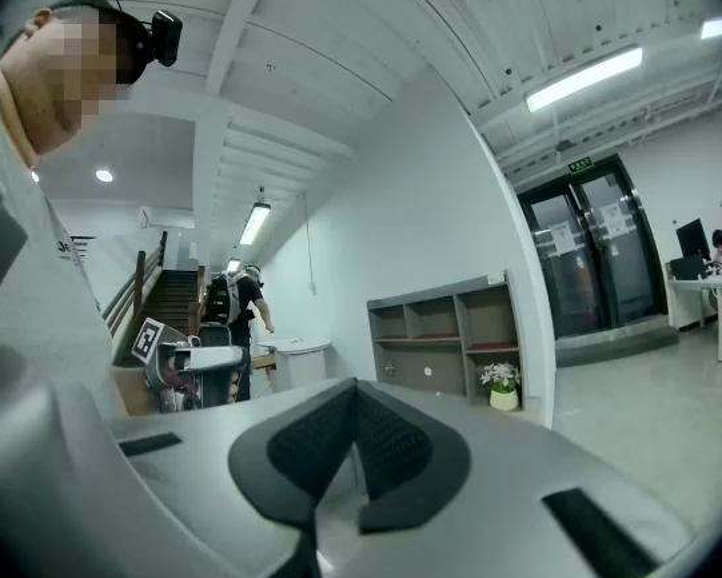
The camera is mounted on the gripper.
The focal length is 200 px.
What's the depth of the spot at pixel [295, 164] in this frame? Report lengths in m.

1.859 metres

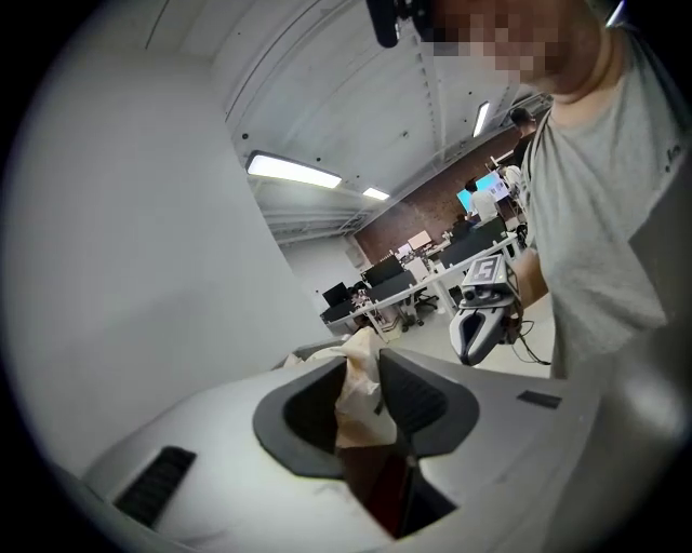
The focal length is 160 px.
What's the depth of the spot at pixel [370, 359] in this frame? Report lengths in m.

0.098 metres

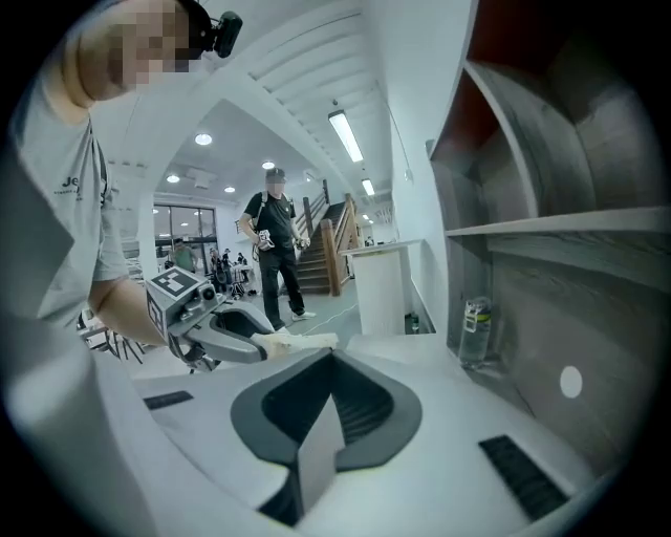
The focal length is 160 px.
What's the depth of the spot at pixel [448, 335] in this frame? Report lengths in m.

0.386 metres

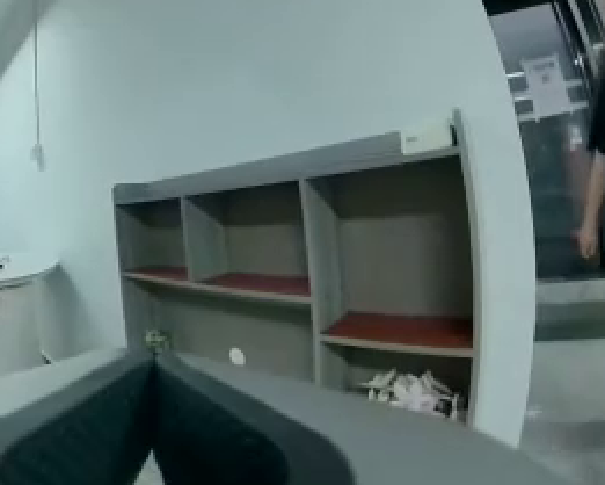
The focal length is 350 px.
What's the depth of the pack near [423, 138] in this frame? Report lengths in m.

0.511 metres

